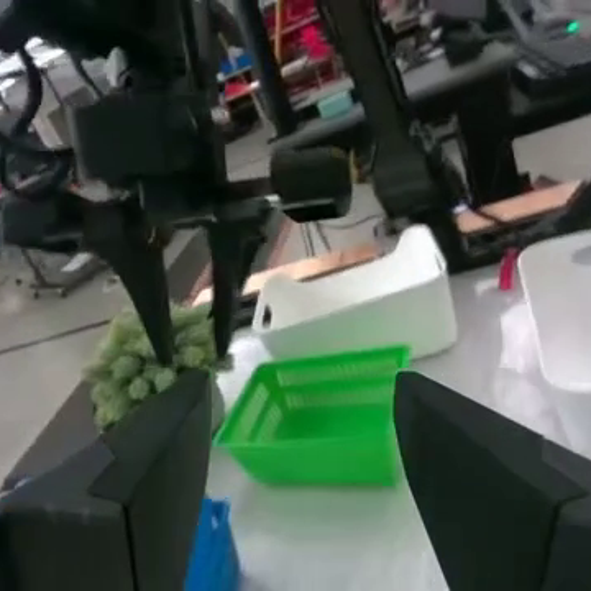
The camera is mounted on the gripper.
Compared with the jaws, is the small potted plant at (137,365) on the left or the right? Answer in JSON.
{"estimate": "left"}
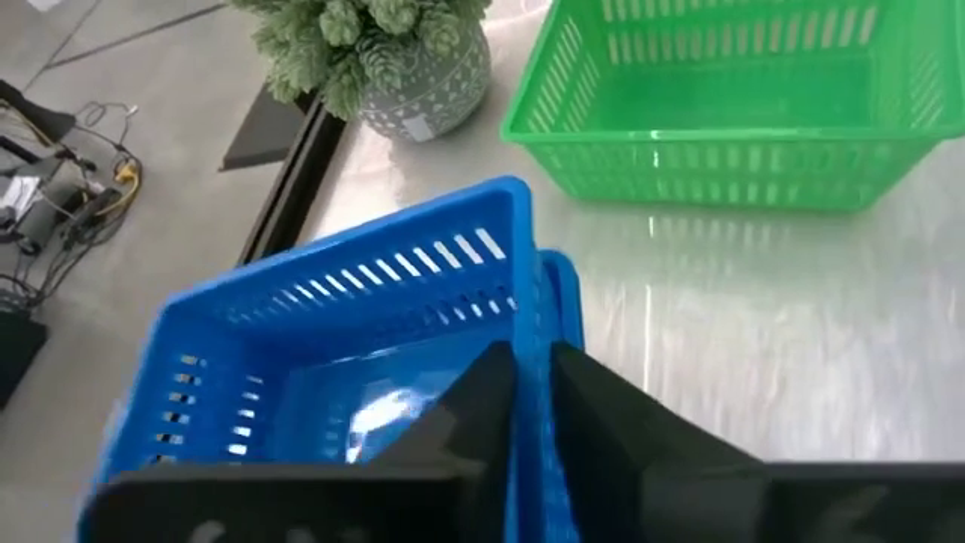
Compared with the jaws, is the blue basket at (349,347) on the left or the right? Answer in JSON.
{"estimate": "left"}
